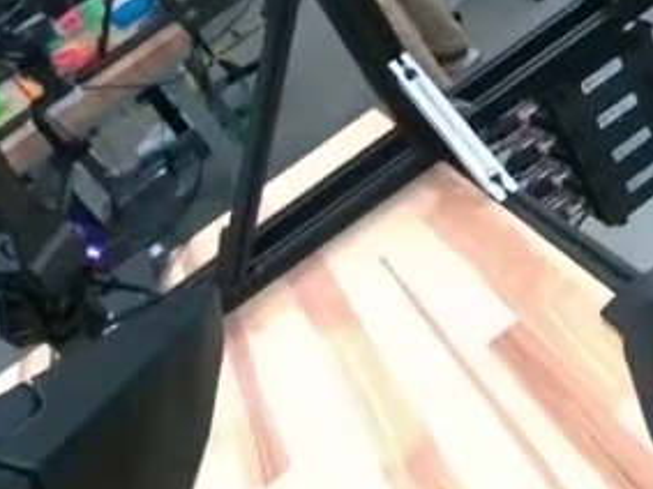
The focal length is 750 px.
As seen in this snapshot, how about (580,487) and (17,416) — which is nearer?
(17,416)

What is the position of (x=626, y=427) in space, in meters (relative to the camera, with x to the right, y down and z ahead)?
(0.156, 0.095, 0.387)

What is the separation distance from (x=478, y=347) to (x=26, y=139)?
64.28 inches

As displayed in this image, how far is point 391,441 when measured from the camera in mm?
473

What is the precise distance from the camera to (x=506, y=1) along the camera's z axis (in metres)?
2.966

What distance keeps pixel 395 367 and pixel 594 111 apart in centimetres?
34.4

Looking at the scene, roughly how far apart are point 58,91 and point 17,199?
1.396 meters

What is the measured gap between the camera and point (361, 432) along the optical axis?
0.492 m

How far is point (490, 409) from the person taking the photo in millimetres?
447

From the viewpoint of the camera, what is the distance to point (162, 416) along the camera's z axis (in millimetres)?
84

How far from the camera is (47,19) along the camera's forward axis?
2.095 metres

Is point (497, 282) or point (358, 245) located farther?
point (358, 245)

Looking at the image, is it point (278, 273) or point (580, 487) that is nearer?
point (580, 487)

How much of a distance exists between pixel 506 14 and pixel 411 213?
2.477m

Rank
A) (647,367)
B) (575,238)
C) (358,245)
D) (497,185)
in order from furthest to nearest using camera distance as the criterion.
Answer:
(358,245) → (497,185) → (575,238) → (647,367)

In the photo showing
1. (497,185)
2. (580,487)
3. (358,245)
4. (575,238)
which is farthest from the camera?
(358,245)

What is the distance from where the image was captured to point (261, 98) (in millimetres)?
625

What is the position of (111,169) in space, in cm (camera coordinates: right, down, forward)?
(-91.4, -32.5, 323.2)

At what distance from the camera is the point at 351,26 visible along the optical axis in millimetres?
609

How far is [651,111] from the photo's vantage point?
70.8cm

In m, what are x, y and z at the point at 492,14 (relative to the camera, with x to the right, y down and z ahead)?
(0.675, -0.931, 2.942)

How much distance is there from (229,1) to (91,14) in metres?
0.446

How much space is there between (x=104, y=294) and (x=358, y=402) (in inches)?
12.44
